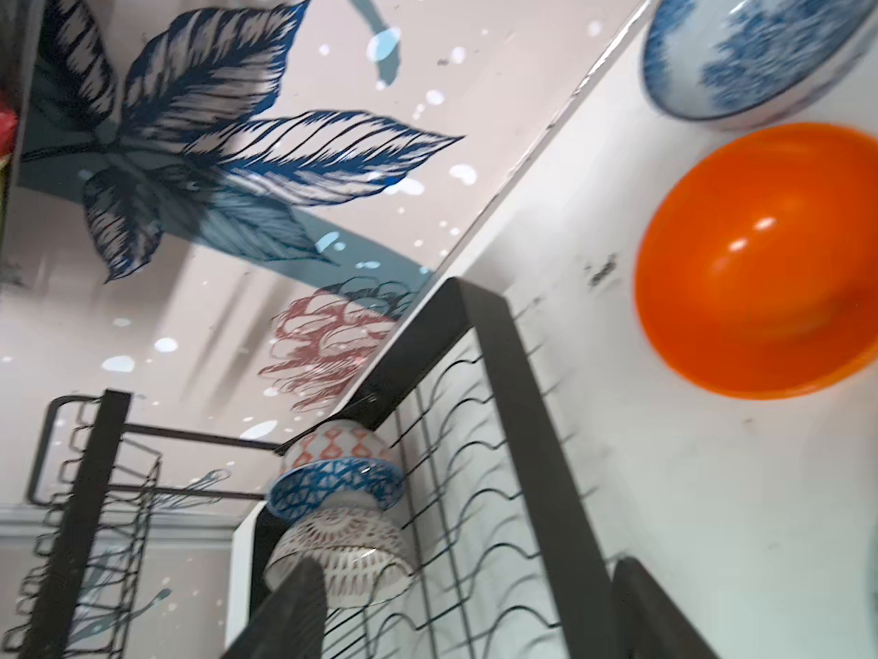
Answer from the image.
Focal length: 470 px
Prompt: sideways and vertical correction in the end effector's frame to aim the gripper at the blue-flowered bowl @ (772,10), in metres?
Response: 0.170 metres to the right, 0.110 metres up.

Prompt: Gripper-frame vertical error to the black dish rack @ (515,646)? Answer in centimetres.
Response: 21.1 centimetres down.

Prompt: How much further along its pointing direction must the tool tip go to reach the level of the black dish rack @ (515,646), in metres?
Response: 0.111 metres.

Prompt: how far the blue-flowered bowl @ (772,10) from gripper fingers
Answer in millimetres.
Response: 321 millimetres.

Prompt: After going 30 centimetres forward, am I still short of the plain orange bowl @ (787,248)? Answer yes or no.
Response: No.

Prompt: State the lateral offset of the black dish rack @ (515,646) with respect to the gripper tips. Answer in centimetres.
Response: 2.8 centimetres to the right.

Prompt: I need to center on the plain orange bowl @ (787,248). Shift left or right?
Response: Right.

